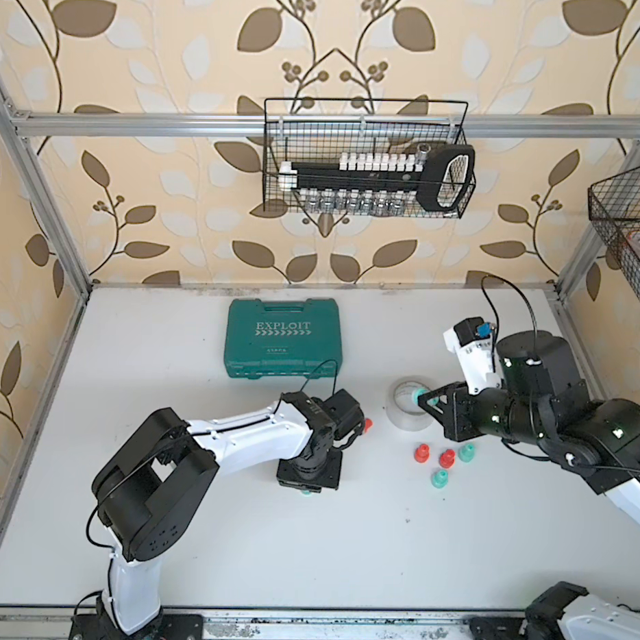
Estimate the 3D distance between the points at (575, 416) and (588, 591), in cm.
30.6
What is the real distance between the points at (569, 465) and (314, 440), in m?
0.299
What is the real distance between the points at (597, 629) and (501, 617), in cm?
22.0
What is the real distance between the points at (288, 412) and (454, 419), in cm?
20.3
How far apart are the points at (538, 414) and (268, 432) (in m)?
0.291
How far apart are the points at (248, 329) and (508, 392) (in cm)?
63.8
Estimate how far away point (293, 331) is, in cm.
107.6
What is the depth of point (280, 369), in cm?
103.8
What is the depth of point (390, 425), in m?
0.994
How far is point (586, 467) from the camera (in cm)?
46.5
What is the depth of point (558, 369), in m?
0.501
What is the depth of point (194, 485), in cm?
48.3
